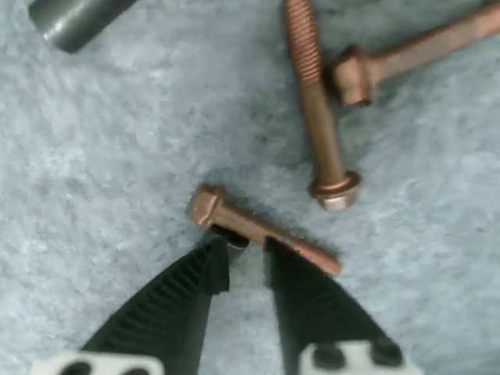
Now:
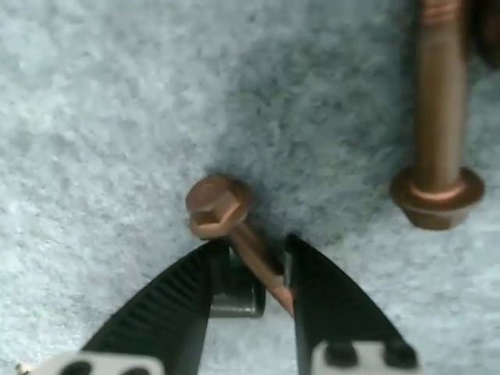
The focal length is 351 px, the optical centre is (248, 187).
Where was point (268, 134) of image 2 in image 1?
[224, 162]
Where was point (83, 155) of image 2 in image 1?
[89, 193]
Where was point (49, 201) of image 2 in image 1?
[57, 237]
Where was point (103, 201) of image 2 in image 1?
[102, 231]
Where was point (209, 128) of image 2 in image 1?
[185, 162]
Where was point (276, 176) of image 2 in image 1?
[233, 192]
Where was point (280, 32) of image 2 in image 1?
[224, 96]
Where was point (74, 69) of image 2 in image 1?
[91, 129]
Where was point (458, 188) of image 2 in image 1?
[346, 180]
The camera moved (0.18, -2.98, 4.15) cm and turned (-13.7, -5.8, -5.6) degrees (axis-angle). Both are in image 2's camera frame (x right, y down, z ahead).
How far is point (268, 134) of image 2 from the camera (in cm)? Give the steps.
Match in image 1: (224, 162)
Lens distortion: small
Corrected for the turn = (224, 162) rotated by (13.7, 5.8, 5.6) degrees = (266, 74)
Disparity in y = 74 - 134 = -60 px
Pixels from centre = 74 - 187 = -113 px
Depth = (focal length * move down - pixels from centre * move ahead) / disparity = (351 * (-2.98) - (-113) * 4.15) / (-60) = (-1045.98 - (-468.95)) / (-60) = -577.03 / (-60) = 9.6 cm
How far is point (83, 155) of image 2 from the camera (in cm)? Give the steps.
Match in image 1: (89, 193)
Lens distortion: small
Corrected for the turn = (89, 193) rotated by (13.7, 5.8, 5.6) degrees = (130, 95)
Disparity in y = 95 - 155 = -60 px
Pixels from centre = 95 - 187 = -92 px
Depth = (focal length * move down - pixels from centre * move ahead) / disparity = (351 * (-2.98) - (-92) * 4.15) / (-60) = (-1045.98 - (-381.8)) / (-60) = -664.18 / (-60) = 11.1 cm
